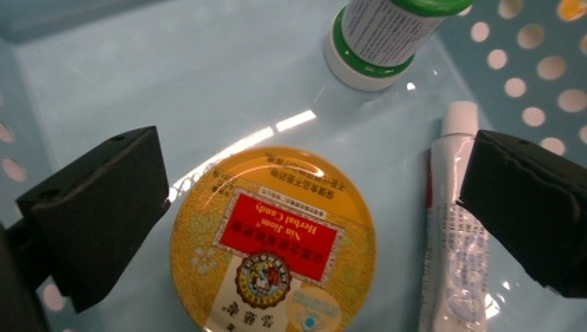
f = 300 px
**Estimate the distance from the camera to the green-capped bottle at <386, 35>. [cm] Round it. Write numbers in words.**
Eleven centimetres

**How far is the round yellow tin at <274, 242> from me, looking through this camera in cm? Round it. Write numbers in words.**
Ten centimetres

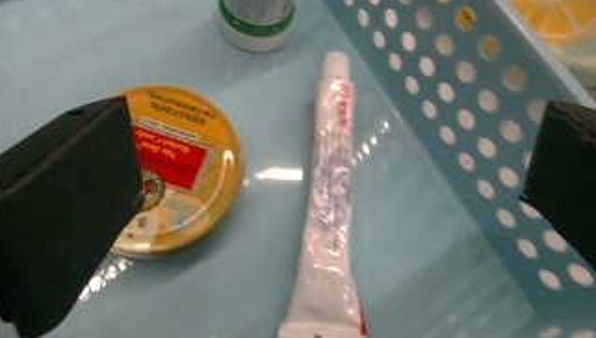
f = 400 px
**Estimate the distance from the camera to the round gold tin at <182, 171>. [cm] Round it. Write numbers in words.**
Sixteen centimetres

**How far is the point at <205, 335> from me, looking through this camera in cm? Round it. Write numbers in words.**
Sixteen centimetres

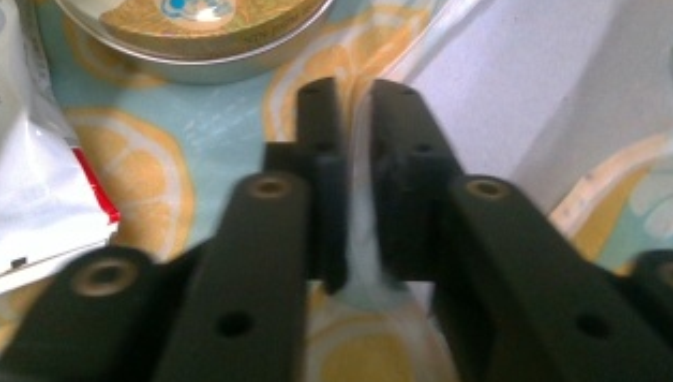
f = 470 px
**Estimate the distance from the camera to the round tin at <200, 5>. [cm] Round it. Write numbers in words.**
Nine centimetres

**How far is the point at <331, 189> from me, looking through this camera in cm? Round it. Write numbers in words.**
Seven centimetres

